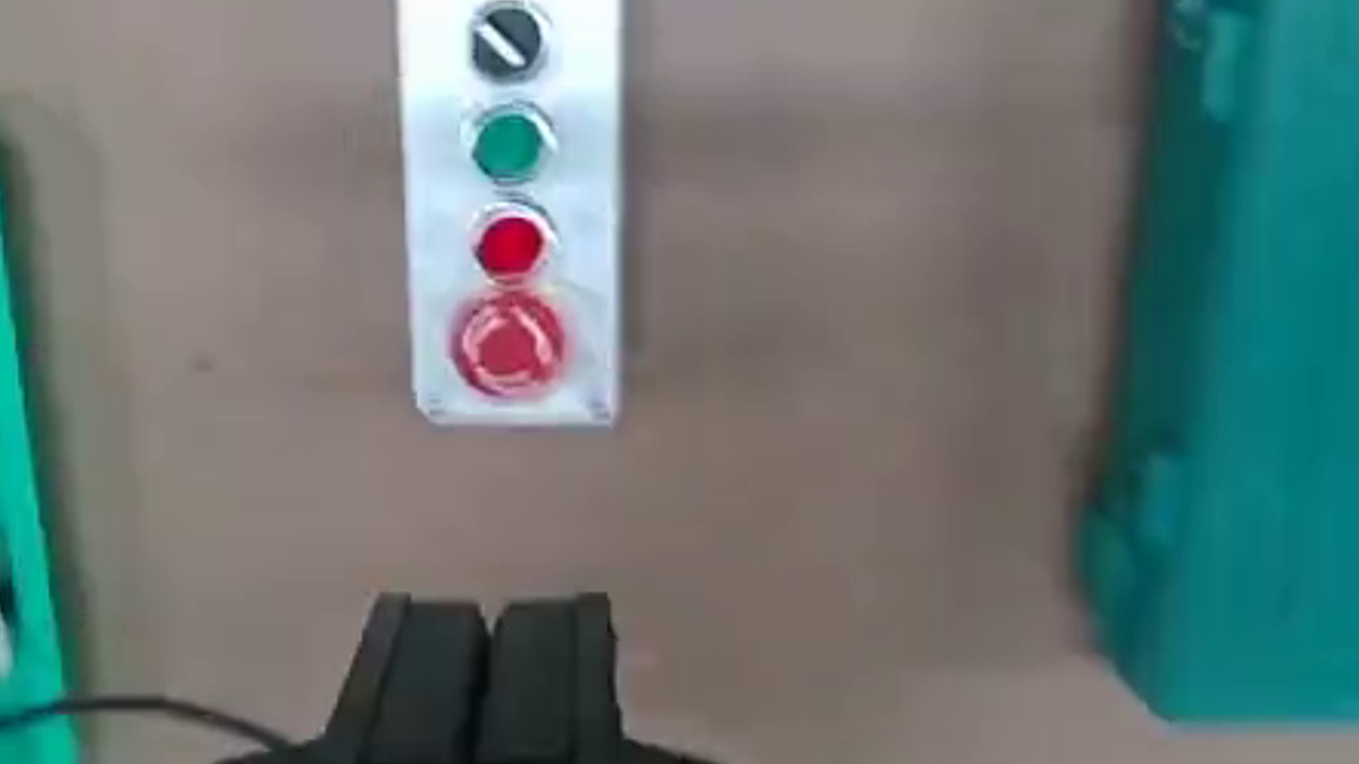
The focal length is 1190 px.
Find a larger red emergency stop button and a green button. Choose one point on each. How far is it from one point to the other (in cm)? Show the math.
Larger red emergency stop button: at (507, 335), depth ≈ 40.2 cm
Green button: at (513, 136), depth ≈ 38.5 cm
Gap across the image ≈ 6.5 cm
Depth gap = 40.2 - 38.5 = 1.7 cm
Total distance = √(gap across the image² + depth gap²) = √(6.5² + 1.7²) = 6.7 cm
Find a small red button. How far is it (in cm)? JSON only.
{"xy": [513, 240], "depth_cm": 39.4}
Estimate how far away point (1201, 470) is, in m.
0.419
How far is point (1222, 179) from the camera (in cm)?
39.6
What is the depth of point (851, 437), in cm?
49.4
